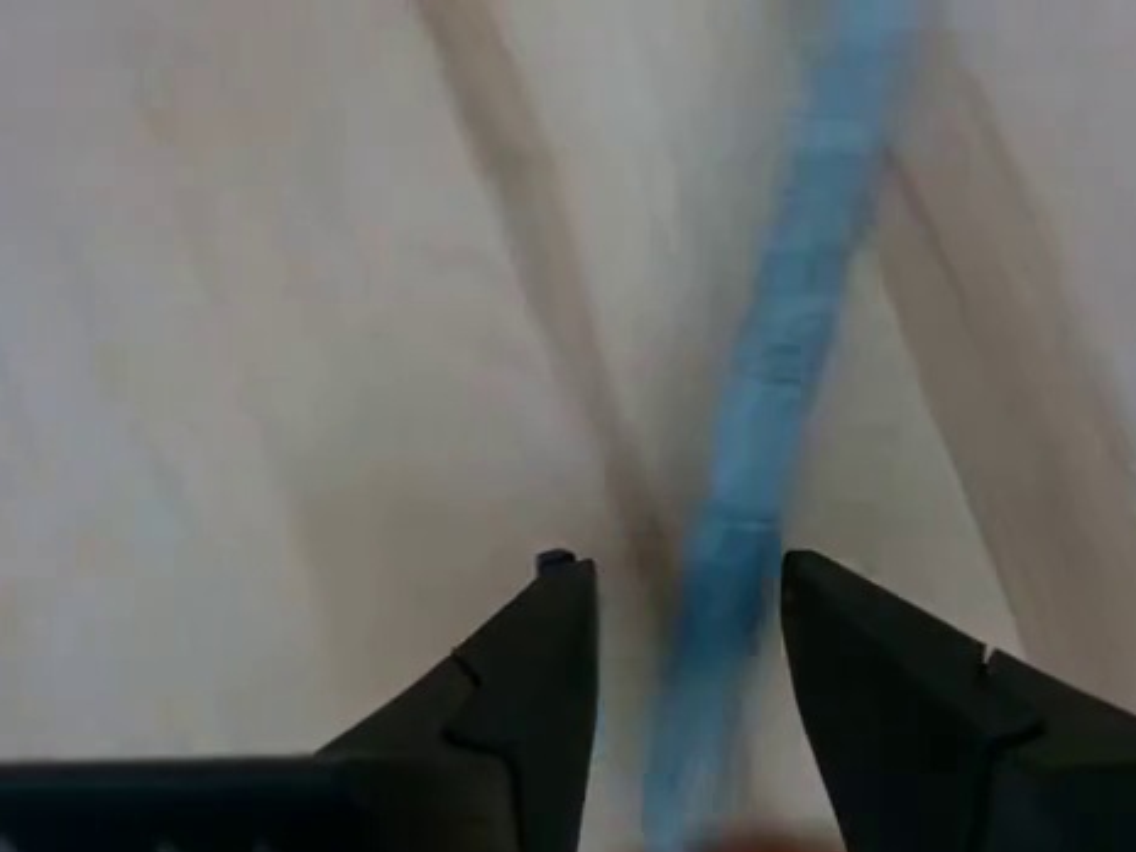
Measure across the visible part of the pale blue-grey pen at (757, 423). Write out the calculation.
Real size ≈ 1.2 cm
Edges: (717, 413), (800, 434)
Size in pixels = sqrt((800 - 717)^2 + (434 - 413)^2) = 86 px
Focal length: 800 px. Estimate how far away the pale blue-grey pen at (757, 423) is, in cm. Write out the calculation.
Depth = focal length * real size / size in pixels = 800 * 1.2 / 86 = 11.2 cm
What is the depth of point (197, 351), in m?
0.122
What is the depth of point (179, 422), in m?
0.123
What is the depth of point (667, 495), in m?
0.116
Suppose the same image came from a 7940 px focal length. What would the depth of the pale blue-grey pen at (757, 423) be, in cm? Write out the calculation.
Depth = focal length * real size / size in pixels = 7940 * 1.2 / 86 = 110.8 cm
